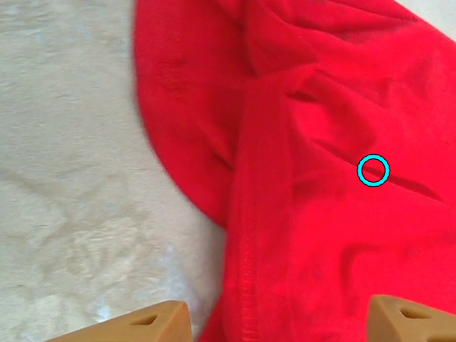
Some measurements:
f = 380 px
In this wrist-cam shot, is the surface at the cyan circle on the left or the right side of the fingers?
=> right
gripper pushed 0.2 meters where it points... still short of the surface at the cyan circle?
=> no
